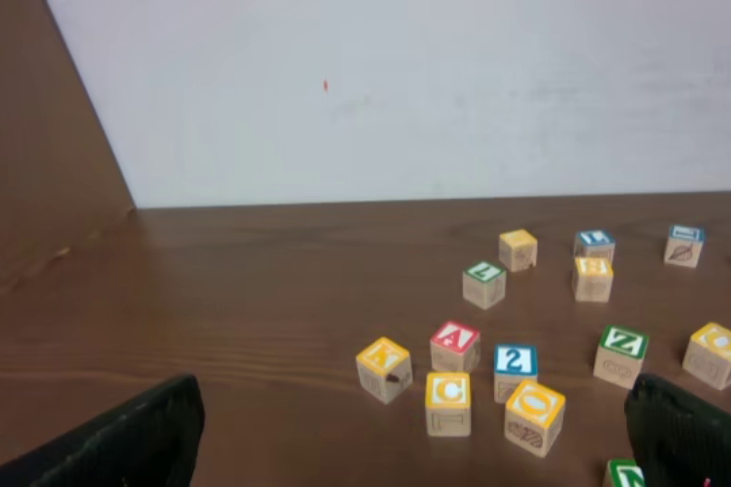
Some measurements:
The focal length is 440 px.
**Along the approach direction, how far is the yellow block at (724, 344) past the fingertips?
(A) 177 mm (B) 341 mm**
A

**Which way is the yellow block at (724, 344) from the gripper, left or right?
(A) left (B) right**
B

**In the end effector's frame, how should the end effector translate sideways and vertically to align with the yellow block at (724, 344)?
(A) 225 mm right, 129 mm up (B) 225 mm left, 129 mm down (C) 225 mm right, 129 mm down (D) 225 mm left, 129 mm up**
C

